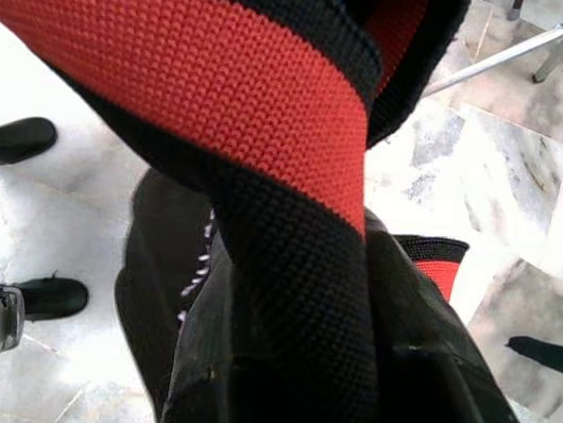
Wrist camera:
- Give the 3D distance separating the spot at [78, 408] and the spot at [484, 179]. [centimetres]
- 98.6 centimetres
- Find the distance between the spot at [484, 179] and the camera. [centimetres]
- 104.8 centimetres
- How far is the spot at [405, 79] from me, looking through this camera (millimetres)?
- 76 millimetres
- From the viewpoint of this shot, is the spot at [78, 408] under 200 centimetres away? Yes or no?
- yes
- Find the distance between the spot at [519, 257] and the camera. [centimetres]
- 104.8 centimetres
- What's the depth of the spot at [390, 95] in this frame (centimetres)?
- 7.7 centimetres
